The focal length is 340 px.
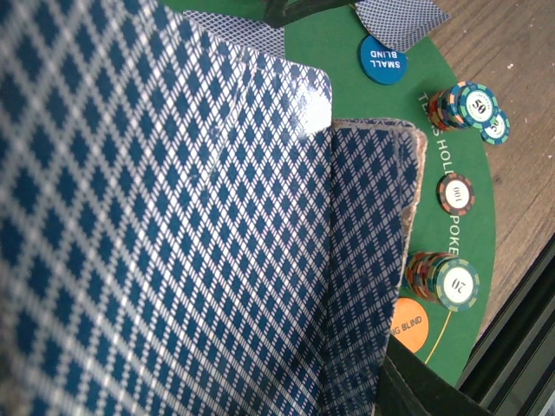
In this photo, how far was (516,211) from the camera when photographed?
0.342 metres

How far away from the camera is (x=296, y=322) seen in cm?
7.0

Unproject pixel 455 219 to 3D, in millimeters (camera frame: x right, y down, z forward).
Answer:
(165, 8, 319)

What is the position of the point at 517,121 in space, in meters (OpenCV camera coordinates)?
(0.249, -0.094, 0.354)

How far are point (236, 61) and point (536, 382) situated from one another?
419 mm

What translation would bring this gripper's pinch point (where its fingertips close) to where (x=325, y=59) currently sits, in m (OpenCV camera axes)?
(0.039, -0.170, 0.207)

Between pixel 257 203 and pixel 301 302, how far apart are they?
2.4cm

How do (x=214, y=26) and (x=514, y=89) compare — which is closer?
(x=214, y=26)

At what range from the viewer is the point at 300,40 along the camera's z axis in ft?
0.976

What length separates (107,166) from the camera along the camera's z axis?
4.4 cm

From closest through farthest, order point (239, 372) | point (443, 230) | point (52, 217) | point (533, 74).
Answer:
point (52, 217) → point (239, 372) → point (443, 230) → point (533, 74)

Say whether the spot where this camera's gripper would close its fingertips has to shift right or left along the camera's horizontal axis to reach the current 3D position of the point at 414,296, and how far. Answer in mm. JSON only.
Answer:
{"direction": "right", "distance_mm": 117}

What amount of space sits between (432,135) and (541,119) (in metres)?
0.145

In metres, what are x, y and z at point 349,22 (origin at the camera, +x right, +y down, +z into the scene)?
(0.064, -0.174, 0.312)

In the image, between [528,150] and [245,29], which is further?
[528,150]

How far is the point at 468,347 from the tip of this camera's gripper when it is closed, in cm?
28.9

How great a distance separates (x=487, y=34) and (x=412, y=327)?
0.313 metres

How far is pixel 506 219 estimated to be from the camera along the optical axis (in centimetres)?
33.7

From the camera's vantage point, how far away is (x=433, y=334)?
301mm

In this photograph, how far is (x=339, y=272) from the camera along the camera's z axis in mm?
70

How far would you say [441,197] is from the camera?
314mm

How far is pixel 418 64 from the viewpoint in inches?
12.85

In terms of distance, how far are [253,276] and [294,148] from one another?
25 mm

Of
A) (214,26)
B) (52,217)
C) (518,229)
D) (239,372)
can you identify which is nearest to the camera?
(52,217)

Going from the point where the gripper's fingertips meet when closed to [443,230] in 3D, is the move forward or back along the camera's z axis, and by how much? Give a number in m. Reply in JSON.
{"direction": "forward", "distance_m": 0.219}

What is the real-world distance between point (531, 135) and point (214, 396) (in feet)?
1.382

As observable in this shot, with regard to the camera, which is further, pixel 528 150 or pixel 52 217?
pixel 528 150
